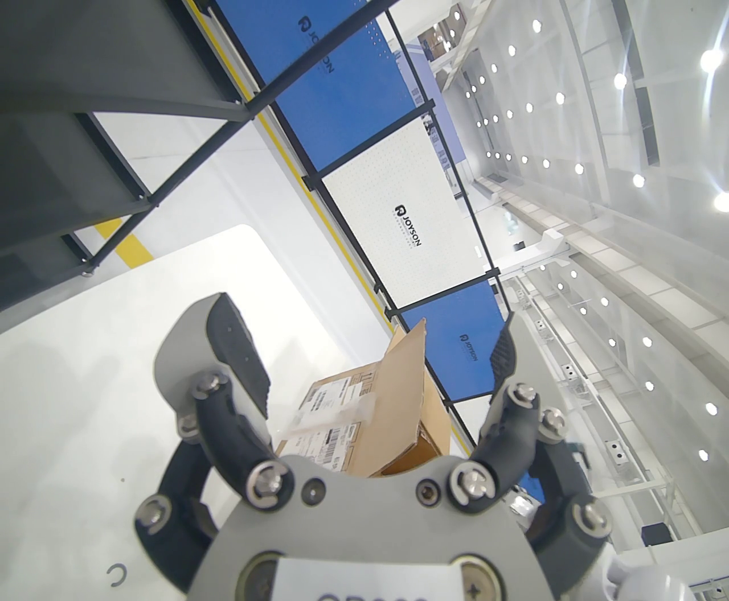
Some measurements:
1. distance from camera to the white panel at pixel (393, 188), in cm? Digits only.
234.2
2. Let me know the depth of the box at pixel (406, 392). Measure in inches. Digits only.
13.2
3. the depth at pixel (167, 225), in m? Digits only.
1.106
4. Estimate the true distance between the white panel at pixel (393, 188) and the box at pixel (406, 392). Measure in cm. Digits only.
228.8
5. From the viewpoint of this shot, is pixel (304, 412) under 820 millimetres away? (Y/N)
Y
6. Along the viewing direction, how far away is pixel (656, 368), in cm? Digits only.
420.3
